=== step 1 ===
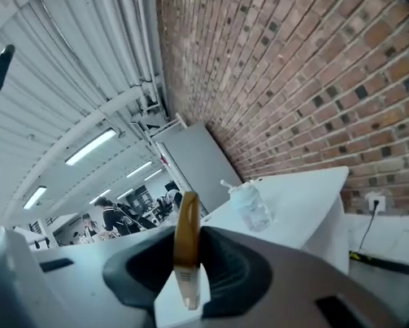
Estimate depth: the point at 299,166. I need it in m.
0.68 m
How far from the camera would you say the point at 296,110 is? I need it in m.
0.52 m
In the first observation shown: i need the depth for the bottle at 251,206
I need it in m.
0.36 m
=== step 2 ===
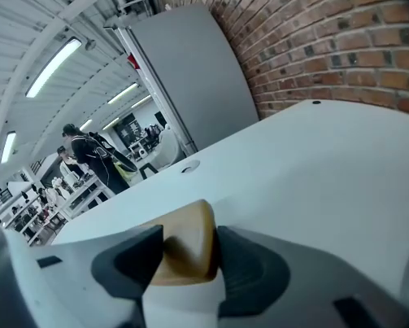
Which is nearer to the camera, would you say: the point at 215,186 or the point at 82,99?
the point at 215,186
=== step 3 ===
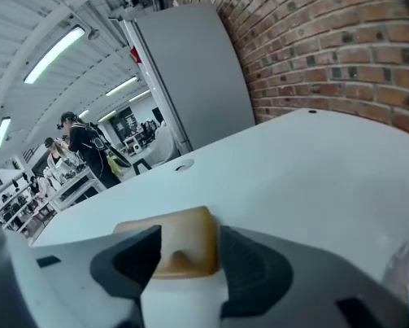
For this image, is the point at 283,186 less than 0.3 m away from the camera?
yes
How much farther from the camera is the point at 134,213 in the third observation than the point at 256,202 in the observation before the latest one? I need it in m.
0.06 m
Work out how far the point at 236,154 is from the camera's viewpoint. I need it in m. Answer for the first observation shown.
1.27 m
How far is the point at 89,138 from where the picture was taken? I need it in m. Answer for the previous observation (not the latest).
1.18 m
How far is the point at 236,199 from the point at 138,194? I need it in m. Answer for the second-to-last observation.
0.27 m
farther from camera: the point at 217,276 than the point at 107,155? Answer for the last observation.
no
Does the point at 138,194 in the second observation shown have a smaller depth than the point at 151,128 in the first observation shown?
yes
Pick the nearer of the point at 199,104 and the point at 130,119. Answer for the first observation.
the point at 199,104
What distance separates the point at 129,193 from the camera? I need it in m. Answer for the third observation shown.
0.28 m
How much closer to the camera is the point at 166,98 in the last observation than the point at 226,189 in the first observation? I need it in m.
0.64 m
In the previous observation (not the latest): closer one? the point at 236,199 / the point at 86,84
the point at 236,199
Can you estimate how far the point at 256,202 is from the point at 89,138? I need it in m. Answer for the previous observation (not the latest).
1.90 m
